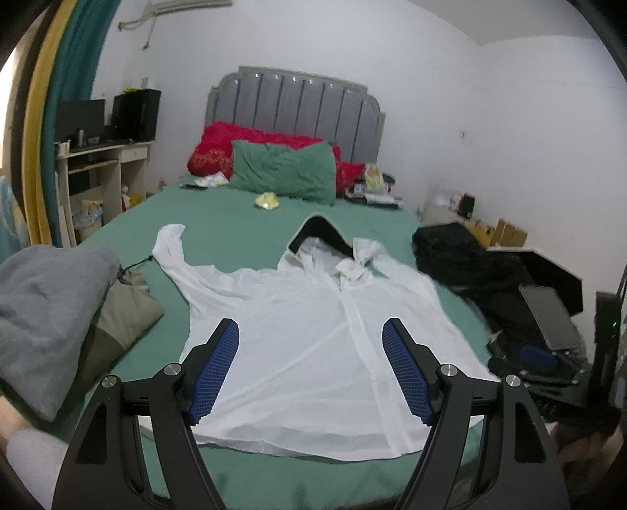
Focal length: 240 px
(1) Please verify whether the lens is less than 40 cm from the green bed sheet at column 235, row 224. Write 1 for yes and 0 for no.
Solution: 0
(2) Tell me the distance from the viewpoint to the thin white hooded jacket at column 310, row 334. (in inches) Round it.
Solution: Around 16 in.
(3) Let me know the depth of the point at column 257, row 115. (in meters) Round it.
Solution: Its depth is about 1.64 m.
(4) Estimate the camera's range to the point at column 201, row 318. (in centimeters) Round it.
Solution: Looks like 39 cm.
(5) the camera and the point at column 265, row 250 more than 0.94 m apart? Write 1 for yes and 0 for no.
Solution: 0
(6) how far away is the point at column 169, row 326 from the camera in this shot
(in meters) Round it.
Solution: Roughly 0.35 m from the viewpoint.
